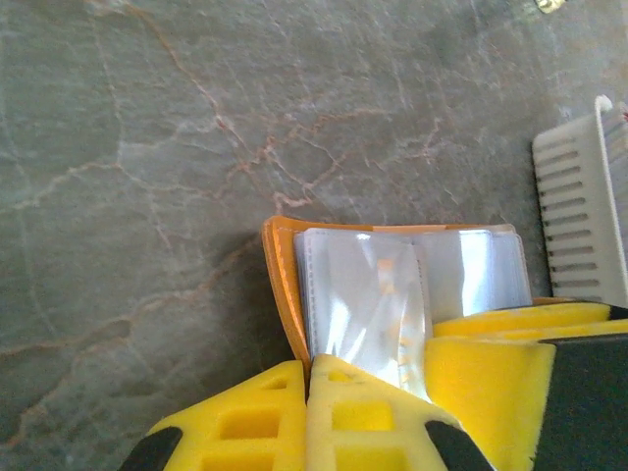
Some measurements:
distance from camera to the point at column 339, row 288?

11.0 cm.

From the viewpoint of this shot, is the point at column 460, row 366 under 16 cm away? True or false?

True.

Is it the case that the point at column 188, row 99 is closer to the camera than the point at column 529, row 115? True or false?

True.

